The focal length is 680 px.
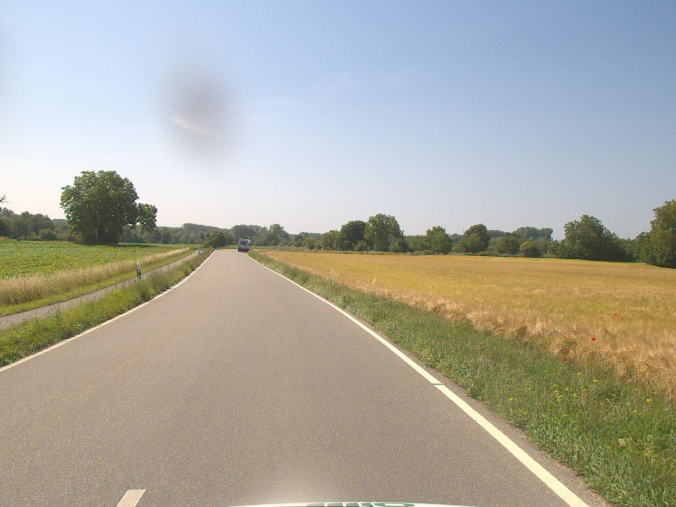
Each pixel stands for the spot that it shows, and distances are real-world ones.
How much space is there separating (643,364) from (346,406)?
3836 millimetres

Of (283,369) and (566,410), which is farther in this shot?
(283,369)

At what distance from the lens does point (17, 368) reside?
955 centimetres

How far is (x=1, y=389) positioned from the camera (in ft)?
26.5

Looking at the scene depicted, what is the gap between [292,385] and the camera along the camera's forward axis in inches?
320

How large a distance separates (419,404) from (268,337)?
595 cm

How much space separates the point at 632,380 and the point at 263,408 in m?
4.51

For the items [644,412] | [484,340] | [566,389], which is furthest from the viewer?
[484,340]

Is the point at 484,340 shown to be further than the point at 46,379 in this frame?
Yes

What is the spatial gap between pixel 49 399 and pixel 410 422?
13.4 ft

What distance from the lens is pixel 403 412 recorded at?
6780 millimetres

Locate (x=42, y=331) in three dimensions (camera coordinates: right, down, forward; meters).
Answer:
(-5.26, 1.32, 12.06)

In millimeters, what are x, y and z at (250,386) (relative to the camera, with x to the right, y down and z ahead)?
(-1033, 1500, 8071)

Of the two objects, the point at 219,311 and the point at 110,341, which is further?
the point at 219,311

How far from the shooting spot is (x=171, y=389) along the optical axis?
7940mm

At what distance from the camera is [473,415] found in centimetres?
668

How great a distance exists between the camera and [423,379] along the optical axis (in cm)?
872

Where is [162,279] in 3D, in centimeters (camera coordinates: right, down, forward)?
(-700, 98, 2706)

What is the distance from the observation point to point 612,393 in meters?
7.32

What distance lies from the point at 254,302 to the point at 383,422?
51.2ft

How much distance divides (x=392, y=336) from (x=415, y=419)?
6051 millimetres

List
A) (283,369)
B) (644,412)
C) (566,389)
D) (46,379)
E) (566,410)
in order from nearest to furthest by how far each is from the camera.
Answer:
1. (566,410)
2. (644,412)
3. (566,389)
4. (46,379)
5. (283,369)

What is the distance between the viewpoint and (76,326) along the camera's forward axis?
44.1 ft
